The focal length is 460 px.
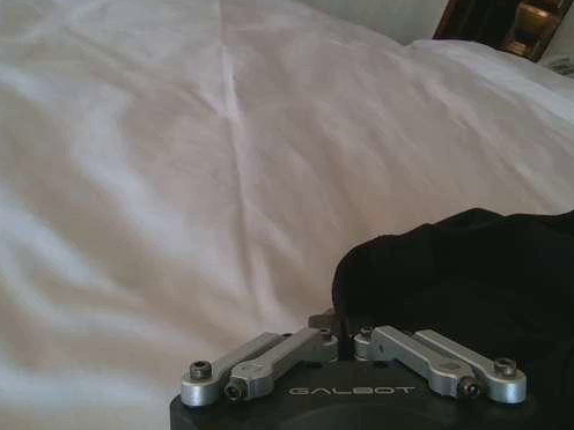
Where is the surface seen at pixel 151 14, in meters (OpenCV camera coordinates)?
(-0.186, -0.276, 0.636)

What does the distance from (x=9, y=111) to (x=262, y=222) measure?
0.630 feet

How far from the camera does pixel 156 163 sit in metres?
0.314

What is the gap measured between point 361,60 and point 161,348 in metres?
0.739

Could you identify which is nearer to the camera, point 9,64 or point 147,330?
point 147,330

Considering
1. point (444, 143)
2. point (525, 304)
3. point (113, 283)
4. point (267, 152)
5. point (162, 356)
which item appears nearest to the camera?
point (162, 356)

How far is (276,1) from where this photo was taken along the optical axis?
3.544ft

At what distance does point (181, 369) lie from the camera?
0.185 metres

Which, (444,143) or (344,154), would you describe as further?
(444,143)

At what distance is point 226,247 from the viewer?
0.258 m

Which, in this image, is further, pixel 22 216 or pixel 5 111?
pixel 5 111

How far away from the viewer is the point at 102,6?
0.624m

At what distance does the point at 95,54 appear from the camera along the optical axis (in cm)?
47.0

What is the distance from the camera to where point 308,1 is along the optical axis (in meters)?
3.113

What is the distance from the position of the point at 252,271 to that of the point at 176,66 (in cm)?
32.9

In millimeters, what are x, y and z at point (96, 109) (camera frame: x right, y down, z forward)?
(-145, -81, 357)

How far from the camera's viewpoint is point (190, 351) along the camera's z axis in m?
0.193

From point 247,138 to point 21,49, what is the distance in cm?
22.6

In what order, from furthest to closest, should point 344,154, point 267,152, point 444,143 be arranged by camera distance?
point 444,143, point 344,154, point 267,152

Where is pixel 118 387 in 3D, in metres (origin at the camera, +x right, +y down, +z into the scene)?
(-0.063, 0.065, 0.172)

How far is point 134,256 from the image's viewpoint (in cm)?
23.7

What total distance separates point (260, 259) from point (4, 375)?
0.425ft

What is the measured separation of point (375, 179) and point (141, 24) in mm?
383
